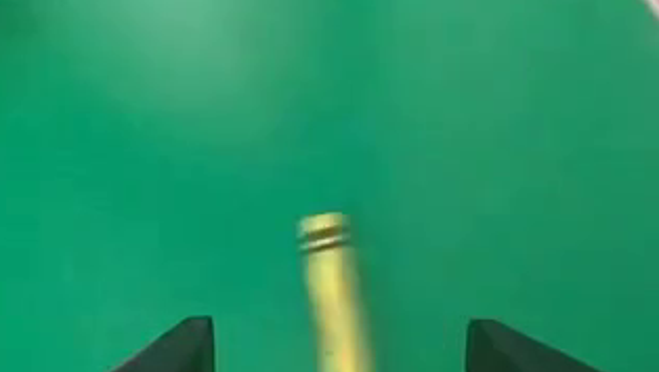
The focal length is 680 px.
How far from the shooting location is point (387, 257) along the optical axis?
180mm

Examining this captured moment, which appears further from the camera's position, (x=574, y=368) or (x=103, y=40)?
(x=103, y=40)

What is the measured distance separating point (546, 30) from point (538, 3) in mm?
12

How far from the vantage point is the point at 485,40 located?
0.222 meters

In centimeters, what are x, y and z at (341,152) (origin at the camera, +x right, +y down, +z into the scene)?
(0.3, -0.9, 19.9)

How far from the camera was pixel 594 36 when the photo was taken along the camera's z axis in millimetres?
222

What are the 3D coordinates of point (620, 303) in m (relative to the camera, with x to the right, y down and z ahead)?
(0.071, 0.029, 0.171)

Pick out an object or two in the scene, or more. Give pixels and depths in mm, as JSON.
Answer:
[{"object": "yellow crayon", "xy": [343, 368], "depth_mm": 157}]

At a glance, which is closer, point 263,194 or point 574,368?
point 574,368

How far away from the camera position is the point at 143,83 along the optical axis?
0.706 feet

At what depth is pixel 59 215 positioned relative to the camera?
0.188 m

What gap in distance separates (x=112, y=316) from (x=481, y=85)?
0.127 m

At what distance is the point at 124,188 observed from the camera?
0.193m

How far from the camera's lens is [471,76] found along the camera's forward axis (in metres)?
0.214

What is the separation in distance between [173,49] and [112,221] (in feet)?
0.217

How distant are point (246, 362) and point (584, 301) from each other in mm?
85

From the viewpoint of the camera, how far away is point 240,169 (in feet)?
0.644

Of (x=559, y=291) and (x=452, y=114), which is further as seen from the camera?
(x=452, y=114)
